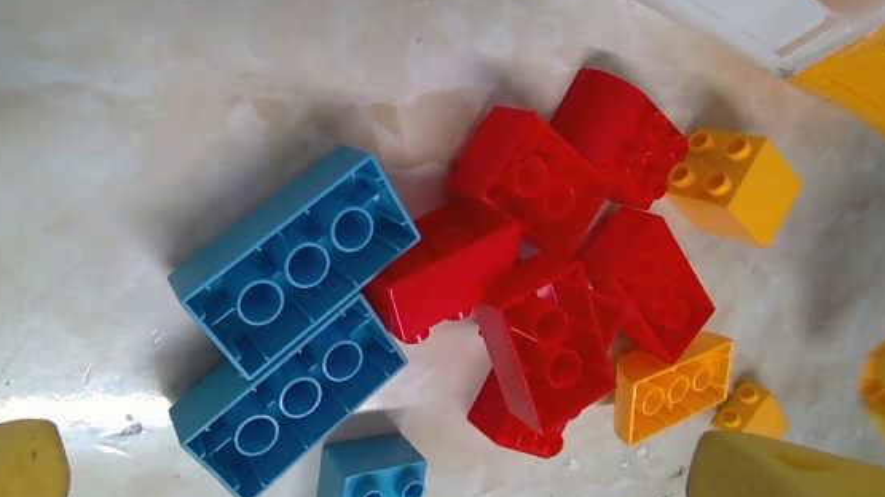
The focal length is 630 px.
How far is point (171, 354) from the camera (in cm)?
18.3
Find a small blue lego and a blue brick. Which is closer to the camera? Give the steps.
Small blue lego: pixel (286, 266), depth ≈ 16.8 cm
Blue brick: pixel (372, 485), depth ≈ 20.4 cm
Comparison: 16.8 < 20.4
Closer: small blue lego
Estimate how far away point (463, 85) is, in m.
0.206
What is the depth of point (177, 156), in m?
0.170
